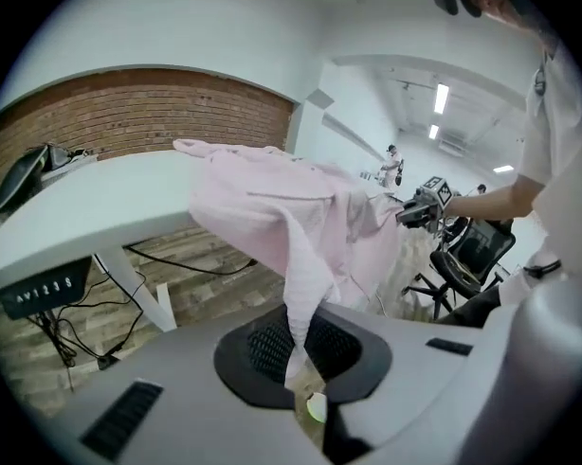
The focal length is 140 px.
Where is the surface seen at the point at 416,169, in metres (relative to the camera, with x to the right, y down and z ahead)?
(4.829, -2.466, 4.148)

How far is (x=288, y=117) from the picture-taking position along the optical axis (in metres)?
1.61

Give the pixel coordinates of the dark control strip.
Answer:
(42, 295)

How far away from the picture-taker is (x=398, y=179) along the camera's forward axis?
12.426 ft

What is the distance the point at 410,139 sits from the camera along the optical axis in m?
3.92

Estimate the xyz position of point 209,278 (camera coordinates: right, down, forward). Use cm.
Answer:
(-62.4, 35.3, 98.5)

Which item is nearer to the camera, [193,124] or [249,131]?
[193,124]

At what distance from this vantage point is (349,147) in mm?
2920

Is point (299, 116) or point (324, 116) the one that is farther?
point (324, 116)

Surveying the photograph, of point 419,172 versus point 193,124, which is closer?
point 193,124

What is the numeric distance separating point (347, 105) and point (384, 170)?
2.71 meters

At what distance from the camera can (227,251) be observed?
124.4 cm

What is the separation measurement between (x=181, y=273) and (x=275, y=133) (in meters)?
1.86

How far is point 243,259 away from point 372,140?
436.8 centimetres

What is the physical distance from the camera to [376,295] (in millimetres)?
1105

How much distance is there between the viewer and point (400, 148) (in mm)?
4330

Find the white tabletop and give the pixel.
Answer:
(96, 205)

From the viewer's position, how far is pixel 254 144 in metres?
1.54

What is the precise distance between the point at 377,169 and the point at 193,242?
6395 millimetres
